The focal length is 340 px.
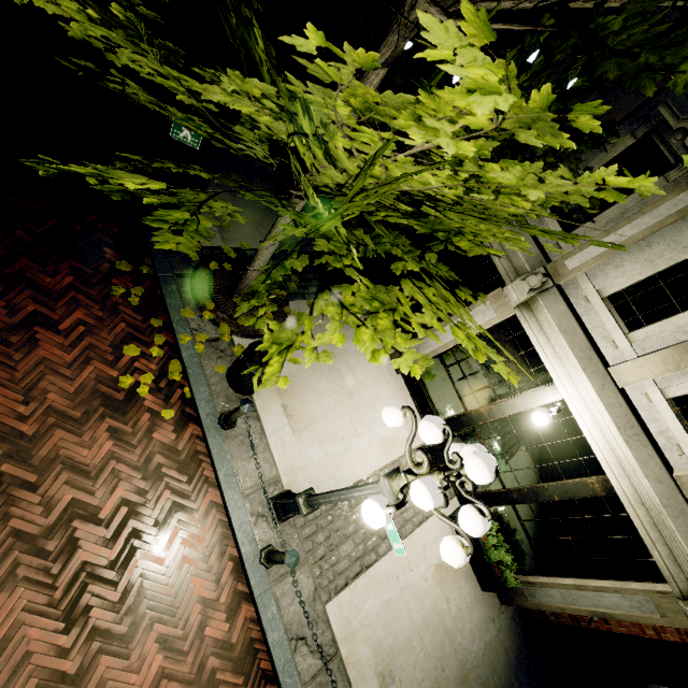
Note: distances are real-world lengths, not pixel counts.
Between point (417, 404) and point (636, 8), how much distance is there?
6.95m

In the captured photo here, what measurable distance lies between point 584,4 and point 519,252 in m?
3.61

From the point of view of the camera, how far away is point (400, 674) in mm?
5180

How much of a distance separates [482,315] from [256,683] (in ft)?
20.8

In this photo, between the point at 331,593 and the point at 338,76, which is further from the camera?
the point at 331,593

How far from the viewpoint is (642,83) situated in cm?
146

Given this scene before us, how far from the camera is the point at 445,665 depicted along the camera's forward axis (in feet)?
18.5

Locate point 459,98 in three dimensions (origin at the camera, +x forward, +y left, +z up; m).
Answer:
(1.31, -0.44, 0.93)

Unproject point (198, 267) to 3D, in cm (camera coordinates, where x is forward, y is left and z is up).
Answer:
(616, 261, 138)

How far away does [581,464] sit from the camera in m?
5.63

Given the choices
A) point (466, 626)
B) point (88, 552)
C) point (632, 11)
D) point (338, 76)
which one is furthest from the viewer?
point (466, 626)

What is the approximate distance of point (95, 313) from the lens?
503 centimetres

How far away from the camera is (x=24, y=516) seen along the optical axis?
3.76 meters

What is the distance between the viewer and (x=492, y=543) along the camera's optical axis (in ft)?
21.3

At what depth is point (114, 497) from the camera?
4.27m

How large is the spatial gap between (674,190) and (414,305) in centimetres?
457

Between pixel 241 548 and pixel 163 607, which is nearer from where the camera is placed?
pixel 163 607

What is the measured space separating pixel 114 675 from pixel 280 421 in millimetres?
3370

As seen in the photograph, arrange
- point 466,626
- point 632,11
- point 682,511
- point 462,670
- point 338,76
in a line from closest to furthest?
point 338,76, point 632,11, point 682,511, point 462,670, point 466,626

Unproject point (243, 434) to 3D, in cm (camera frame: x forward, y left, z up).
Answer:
(537, 157, -142)

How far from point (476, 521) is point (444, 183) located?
2.50 m

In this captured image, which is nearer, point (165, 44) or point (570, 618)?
point (165, 44)

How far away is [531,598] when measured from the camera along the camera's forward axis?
6453 millimetres
